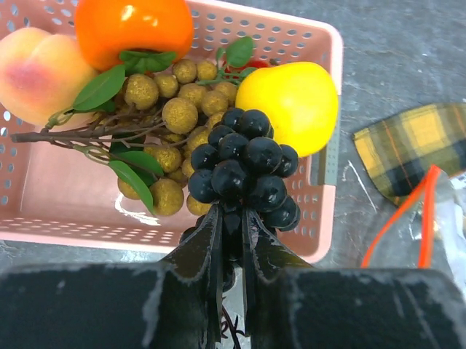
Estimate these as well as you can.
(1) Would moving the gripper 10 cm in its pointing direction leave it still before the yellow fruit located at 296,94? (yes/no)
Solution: no
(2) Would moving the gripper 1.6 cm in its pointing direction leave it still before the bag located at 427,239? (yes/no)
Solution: yes
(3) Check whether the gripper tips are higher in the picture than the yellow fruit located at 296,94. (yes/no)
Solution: No.
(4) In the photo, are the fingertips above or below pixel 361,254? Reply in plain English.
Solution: The fingertips appear above pixel 361,254 in the photo.
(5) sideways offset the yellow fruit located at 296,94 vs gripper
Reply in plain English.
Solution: About 4.4 cm right.
